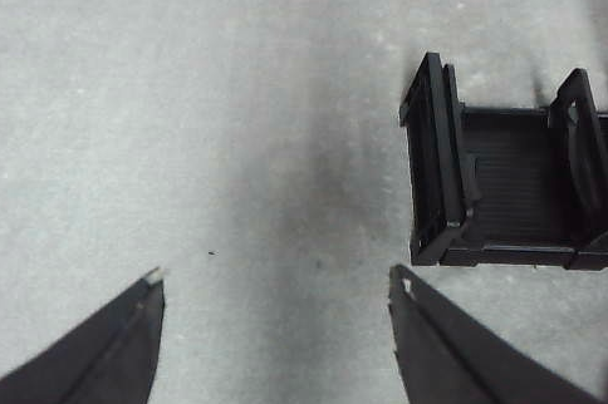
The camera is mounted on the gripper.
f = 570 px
**Question:** distance camera the rack seen at (x=495, y=178)
**Answer:** 407 millimetres

**Question:** Sideways, where's the rack seen at (x=495, y=178) compared to the fingertips?
**Answer:** 153 millimetres right

